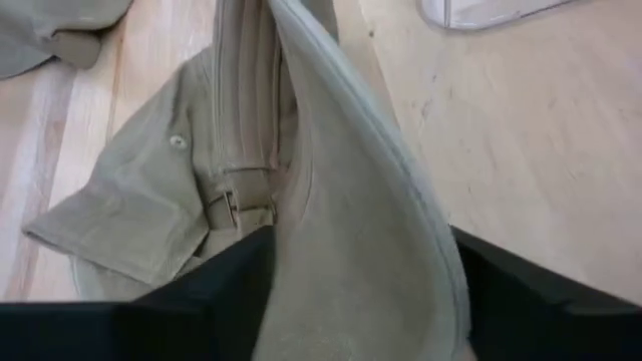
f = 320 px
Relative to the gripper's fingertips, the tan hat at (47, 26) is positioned 22.7 cm left, 8.2 cm up and 18.2 cm forward.
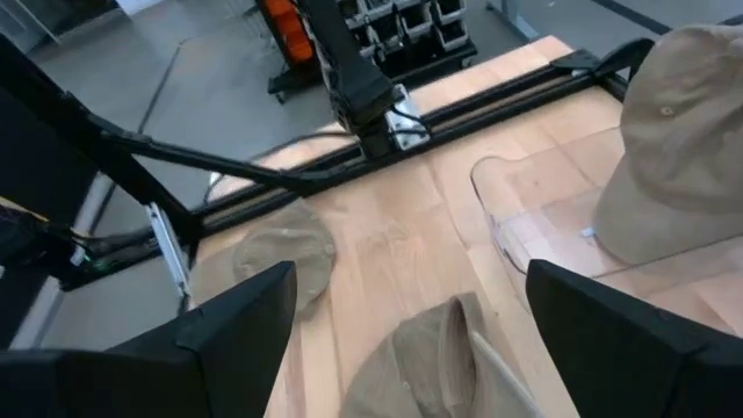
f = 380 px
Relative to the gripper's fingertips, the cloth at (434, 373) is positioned 5.3 cm right, 23.9 cm down and 20.8 cm forward.
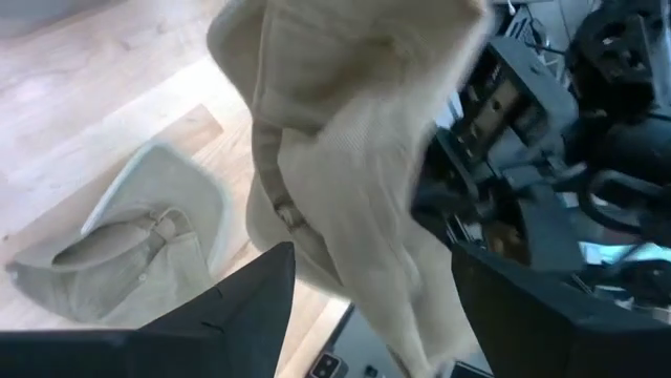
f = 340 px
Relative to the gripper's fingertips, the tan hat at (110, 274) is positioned 26.2 cm left, 15.5 cm down and 22.0 cm forward.
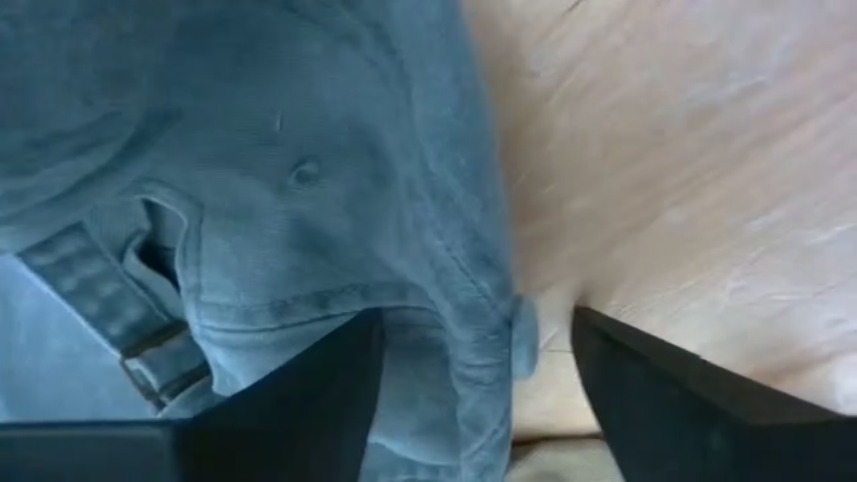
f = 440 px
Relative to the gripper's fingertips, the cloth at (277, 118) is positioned 4.4 cm left, 4.9 cm up and 0.3 cm forward.
